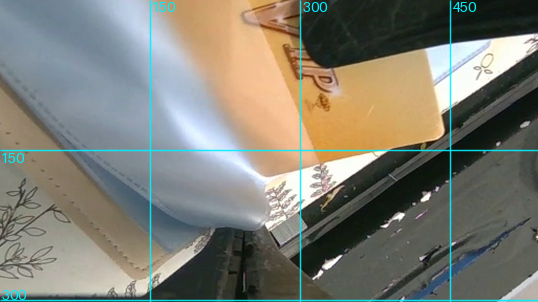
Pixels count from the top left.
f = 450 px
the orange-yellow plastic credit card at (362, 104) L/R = Right.
